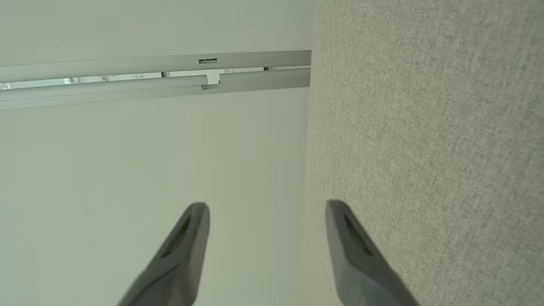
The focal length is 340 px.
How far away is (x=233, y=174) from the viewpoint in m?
0.803

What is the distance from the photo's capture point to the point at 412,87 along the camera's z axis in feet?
0.618

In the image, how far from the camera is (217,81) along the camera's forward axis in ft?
2.306

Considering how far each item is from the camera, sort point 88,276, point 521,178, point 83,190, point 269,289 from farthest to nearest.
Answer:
point 269,289 → point 88,276 → point 83,190 → point 521,178

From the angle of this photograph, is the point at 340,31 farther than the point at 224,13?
No

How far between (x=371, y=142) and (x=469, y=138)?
8.8 cm

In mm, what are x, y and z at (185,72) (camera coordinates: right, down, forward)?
(-174, -162, 686)

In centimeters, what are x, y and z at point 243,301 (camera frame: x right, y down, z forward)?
(-8.7, 46.4, 100.9)

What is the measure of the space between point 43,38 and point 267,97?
17.41 inches

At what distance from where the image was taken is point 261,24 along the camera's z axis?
0.673 meters

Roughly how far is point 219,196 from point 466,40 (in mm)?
723

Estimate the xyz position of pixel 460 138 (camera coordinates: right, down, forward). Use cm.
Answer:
(8.4, -0.6, 15.5)

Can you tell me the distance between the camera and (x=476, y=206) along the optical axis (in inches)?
5.78

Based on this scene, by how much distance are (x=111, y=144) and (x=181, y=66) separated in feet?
0.754

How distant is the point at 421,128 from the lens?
18.1 centimetres

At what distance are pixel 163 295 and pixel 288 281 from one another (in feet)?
3.254

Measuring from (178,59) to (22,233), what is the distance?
22.57 inches

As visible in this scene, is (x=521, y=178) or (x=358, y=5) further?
(x=358, y=5)

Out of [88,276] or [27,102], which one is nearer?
[27,102]

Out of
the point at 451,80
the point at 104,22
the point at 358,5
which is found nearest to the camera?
the point at 451,80

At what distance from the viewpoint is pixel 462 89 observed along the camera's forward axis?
153 millimetres

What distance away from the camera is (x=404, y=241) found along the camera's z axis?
20.0 centimetres

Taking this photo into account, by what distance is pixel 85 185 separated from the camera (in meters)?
0.745
